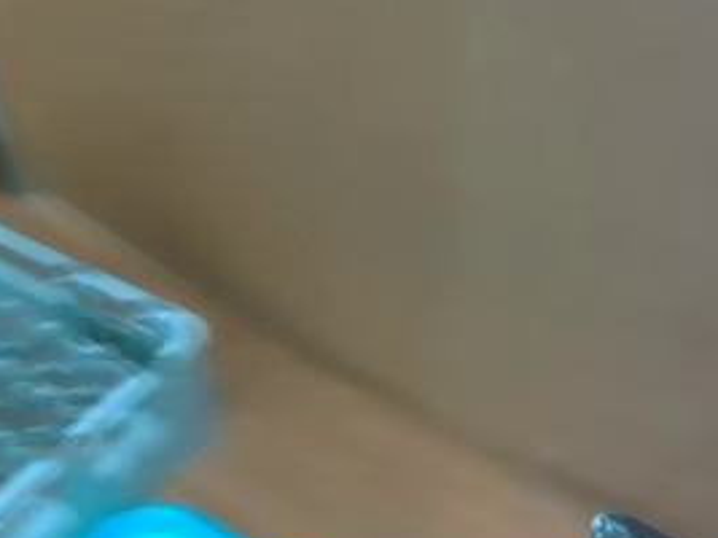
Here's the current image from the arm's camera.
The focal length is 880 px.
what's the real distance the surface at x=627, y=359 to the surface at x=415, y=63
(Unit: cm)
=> 21.8 cm
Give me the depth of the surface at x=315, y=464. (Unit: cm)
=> 68.8 cm
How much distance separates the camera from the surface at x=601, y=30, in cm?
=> 46.6 cm
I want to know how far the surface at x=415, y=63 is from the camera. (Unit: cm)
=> 54.0 cm
